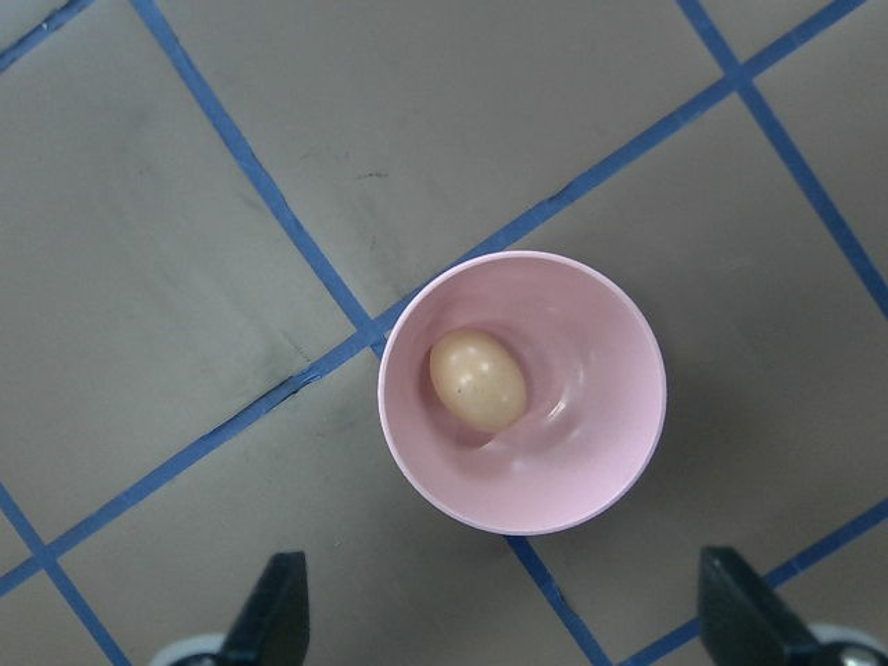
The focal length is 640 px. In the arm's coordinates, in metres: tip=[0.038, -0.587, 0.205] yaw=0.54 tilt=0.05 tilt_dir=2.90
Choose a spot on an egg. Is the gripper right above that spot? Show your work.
Egg: at (479, 382)
Spot straight below the gripper: (484, 424)
Gap right in the image: about -0.002 m
Gap up in the image: about 0.022 m
Image right, in the arm's axes = (cos(yaw), sin(yaw)) = (cos(0.54), sin(0.54)) = (0.858, 0.514)
Image up, in the arm's axes = (-sin(yaw), cos(yaw)) = (-0.514, 0.858)
Move = gap right * image right + gap up * image up = -0.002 * (0.858, 0.514) + 0.022 * (-0.514, 0.858) = (-0.013, 0.018) m
Goal = tip + move = (0.038, -0.587) + (-0.013, 0.018) = (0.025, -0.569) m
Length of the move = sqrt((-0.013)^2 + 0.018^2) = 0.022 m
Lined up (within 0.02 m)? 0.022 >= 0.02, so no
